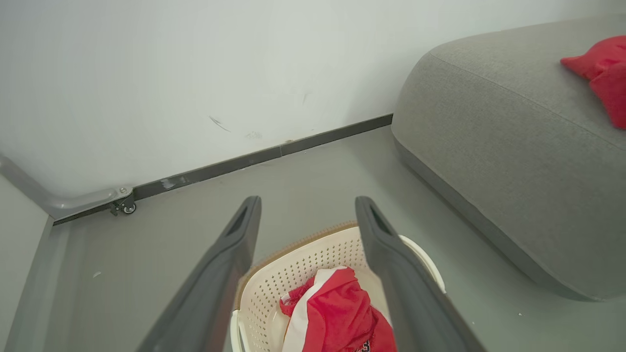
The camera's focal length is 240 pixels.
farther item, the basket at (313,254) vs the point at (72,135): the point at (72,135)
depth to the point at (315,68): 676 mm
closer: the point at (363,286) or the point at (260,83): the point at (363,286)
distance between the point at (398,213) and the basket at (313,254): 315 mm
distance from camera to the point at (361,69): 731 mm
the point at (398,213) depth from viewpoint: 659 mm
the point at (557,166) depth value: 352 mm
